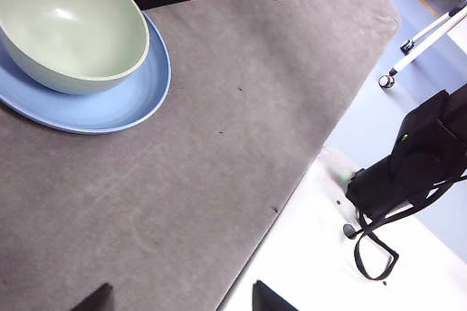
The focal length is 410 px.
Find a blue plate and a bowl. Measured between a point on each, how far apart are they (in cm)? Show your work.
Blue plate: at (118, 108), depth ~ 41.1 cm
Bowl: at (75, 32), depth ~ 42.9 cm
Gap in the image plane ~ 9.5 cm
Depth gap = 42.9 - 41.1 = 1.8 cm
Straight-line distance = sqrt(gap in the image plane**2 + depth gap**2) = sqrt(9.5**2 + 1.8**2) = 9.7 cm
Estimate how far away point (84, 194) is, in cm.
36.2
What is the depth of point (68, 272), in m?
0.329
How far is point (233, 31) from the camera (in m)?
0.555
